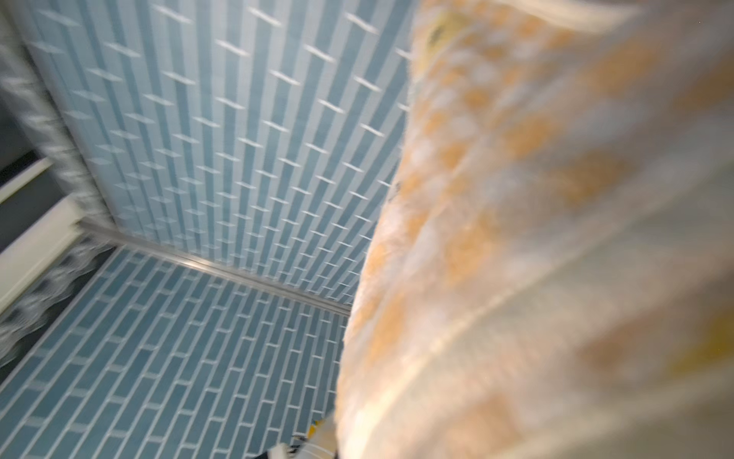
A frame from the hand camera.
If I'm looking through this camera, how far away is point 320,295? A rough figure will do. 40in
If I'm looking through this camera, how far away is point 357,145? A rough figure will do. 20in
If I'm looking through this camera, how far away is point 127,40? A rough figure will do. 16in
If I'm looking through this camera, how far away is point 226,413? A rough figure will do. 29in
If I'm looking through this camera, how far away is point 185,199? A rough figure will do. 26in
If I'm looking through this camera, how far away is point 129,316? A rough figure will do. 30in
